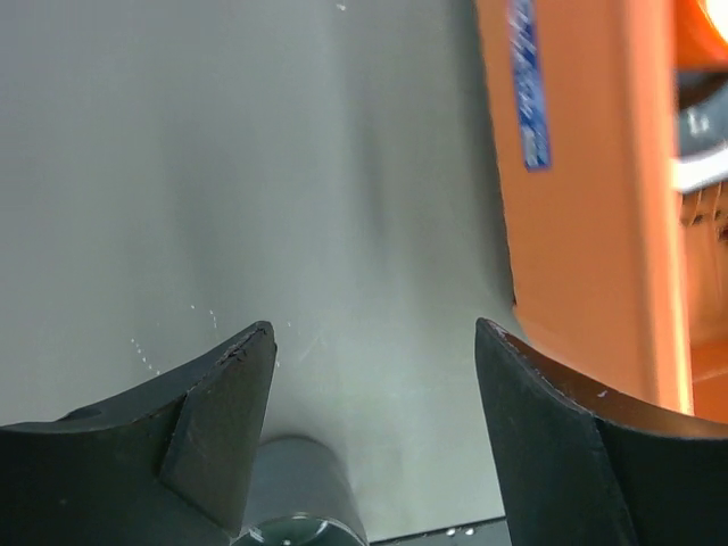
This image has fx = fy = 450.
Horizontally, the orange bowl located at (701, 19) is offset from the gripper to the right.
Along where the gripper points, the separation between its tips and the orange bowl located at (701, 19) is 12.8 cm.
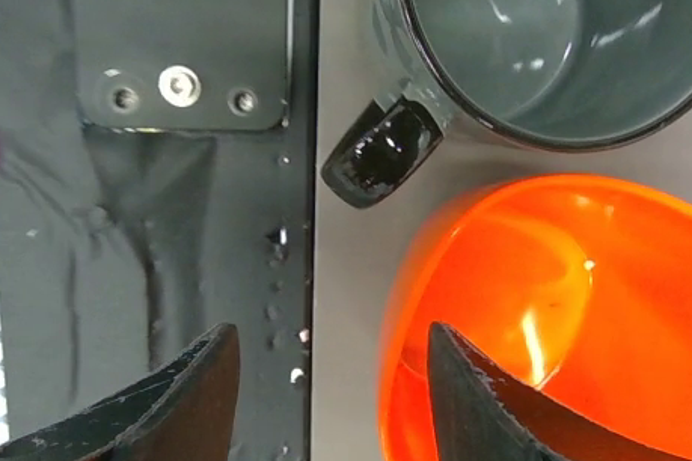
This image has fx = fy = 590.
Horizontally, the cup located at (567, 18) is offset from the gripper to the right.
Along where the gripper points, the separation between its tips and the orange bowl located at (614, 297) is 5.4 cm.
